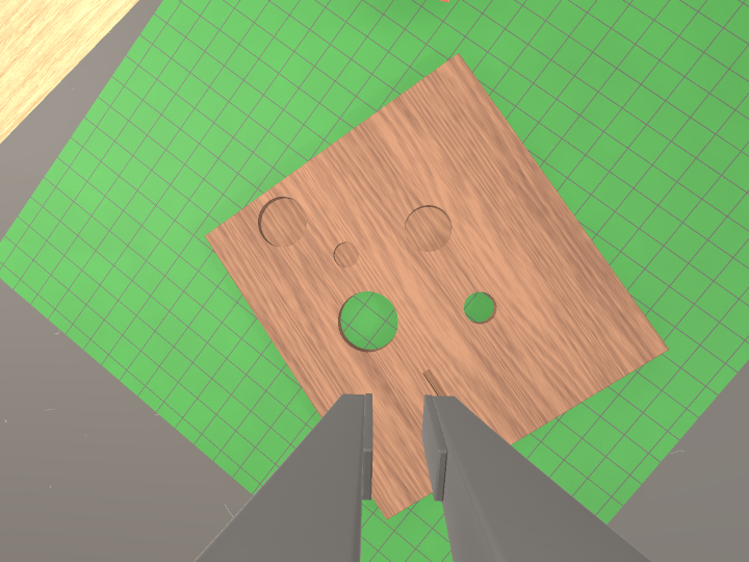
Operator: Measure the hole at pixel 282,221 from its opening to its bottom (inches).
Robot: 0.2
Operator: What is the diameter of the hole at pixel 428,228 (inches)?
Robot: 1.0
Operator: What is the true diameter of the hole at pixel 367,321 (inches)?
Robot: 1.3
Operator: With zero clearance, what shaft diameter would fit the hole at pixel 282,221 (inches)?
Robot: 1.1
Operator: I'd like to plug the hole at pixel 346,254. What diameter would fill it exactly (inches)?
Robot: 0.6
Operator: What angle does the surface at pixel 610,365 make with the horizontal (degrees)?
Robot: 0
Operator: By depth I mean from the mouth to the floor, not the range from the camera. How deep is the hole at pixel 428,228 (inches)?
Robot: 0.2
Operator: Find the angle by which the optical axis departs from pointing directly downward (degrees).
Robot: 6
